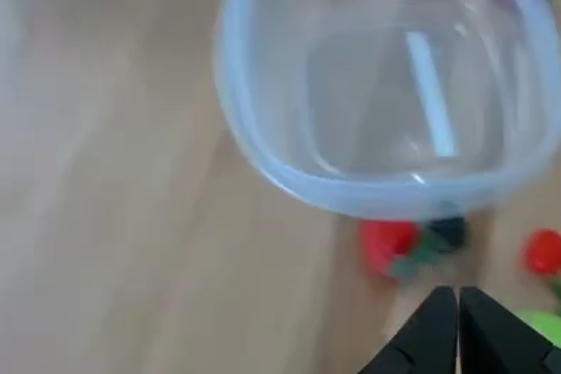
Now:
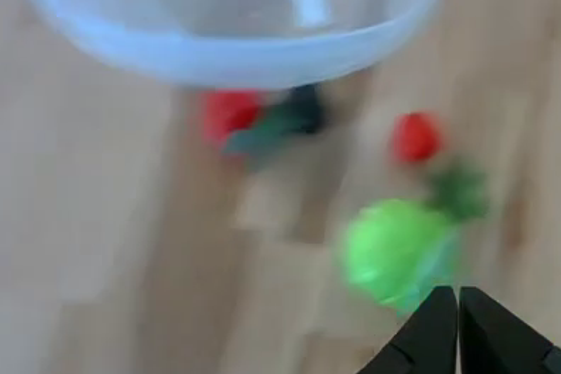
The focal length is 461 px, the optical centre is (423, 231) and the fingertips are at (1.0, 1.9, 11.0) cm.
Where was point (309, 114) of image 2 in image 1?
[452, 237]
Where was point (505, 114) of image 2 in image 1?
out of view
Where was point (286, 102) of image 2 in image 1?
[431, 227]
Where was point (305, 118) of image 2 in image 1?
[447, 240]
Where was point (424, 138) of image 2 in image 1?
[554, 251]
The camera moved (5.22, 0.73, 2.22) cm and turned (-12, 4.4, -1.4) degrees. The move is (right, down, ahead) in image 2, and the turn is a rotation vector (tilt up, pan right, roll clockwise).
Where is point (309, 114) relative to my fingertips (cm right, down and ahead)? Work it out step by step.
Same point in image 1: (452, 237)
Lens distortion: small
With the camera's turn undone = (452, 237) rotated by (12, -4.4, 1.4) degrees = (418, 140)
Disparity in x = 418 − 309 = 109 px
Pixels from centre = 418 − 423 = -5 px
Depth = (focal length × move right − pixels from centre × move ahead) ÷ disparity = (461 × 5.22 − (-5) × 2.22) ÷ 109 = (2406.42 − (-11.1)) ÷ 109 = 2417.52 ÷ 109 = 22.2 cm
Right of the camera = (x − centre x) × depth ÷ focal length = (309 − 423) × 22.2 ÷ 461 = -5.5 cm
Down from the camera = (y − centre y) × depth ÷ focal length = (114 − 231) × 22.2 ÷ 461 = -5.6 cm
Offset = (right, down, depth) − fingertips = (-5.5, -5.6, 22.2) − (1.0, 1.9, 11.0) = (-6.5, -7.5, 11.2) cm
Between the fingers? no
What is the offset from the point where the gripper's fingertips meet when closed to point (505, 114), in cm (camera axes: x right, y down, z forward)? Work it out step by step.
Same point in image 1: out of view, so can't triangulate
Estimated depth ≈ 25.6 cm
Right of the camera = (x − centre x) × depth ÷ focal length = (505 − 423) × 25.6 ÷ 461 = 4.6 cm
Down from the camera = (y − centre y) × depth ÷ focal length = (114 − 231) × 25.6 ÷ 461 = -6.5 cm
Offset = (right, down, depth) − fingertips = (4.6, -6.5, 25.6) − (1.0, 1.9, 11.0) = (3.6, -8.4, 14.6) cm
Between the fingers? no
